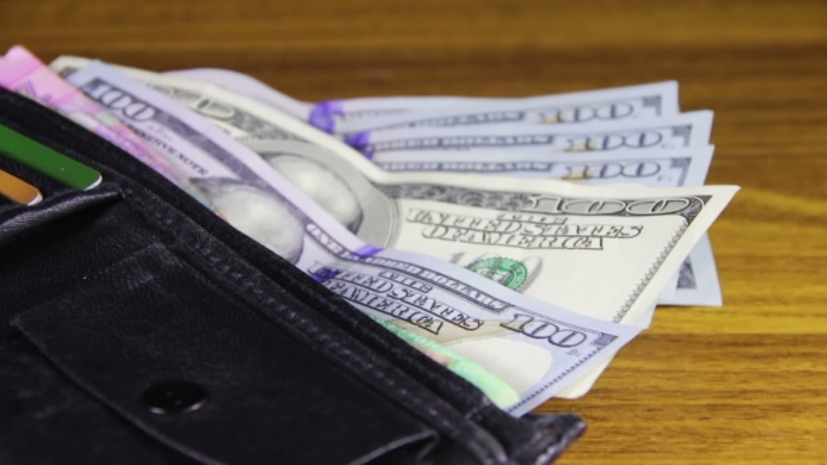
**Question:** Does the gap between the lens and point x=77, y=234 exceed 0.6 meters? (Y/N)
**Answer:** N

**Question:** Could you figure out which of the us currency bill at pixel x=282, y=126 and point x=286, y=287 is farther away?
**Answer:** The us currency bill at pixel x=282, y=126

